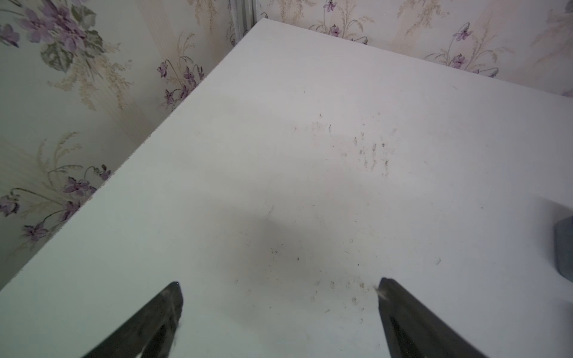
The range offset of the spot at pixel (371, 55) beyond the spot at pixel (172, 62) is 0.068 metres.
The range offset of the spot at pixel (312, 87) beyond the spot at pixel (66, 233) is 0.123 metres.
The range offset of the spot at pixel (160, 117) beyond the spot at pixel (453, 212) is 0.098 metres.
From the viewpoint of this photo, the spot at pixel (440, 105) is 0.316 metres away.
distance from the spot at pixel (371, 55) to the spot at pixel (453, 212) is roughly 0.303 metres
